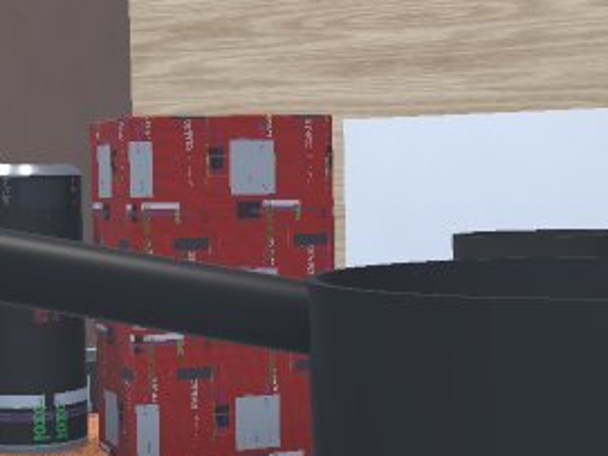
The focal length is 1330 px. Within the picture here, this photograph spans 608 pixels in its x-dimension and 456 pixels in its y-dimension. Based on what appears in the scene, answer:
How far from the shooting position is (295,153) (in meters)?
0.58

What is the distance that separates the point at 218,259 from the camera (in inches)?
22.52

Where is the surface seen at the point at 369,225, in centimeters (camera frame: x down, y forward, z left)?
(-0.2, 148.6, -7.1)

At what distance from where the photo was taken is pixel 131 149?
55.5 centimetres

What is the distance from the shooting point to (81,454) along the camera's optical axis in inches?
23.75

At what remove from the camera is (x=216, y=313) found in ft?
1.23

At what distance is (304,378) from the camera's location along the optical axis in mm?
590

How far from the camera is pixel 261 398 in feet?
1.91

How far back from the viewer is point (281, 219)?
58.3cm

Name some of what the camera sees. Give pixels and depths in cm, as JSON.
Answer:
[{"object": "can", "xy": [28, 342], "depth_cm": 59.8}, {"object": "pot", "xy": [544, 445], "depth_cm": 31.1}, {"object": "box", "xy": [214, 216], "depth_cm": 57.1}]
